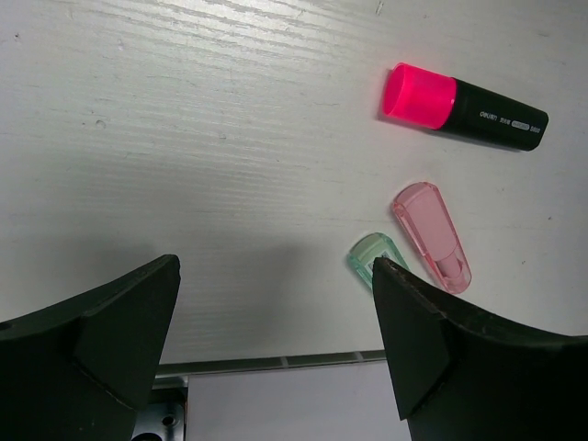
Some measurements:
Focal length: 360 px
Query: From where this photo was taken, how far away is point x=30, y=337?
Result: 2.6 in
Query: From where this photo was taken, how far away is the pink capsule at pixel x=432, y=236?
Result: 8.4 in
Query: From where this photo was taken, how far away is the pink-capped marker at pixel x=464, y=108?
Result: 7.3 in
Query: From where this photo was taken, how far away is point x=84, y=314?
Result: 3.3 in
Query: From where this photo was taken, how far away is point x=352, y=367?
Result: 9.6 in
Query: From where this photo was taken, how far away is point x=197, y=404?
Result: 8.6 in
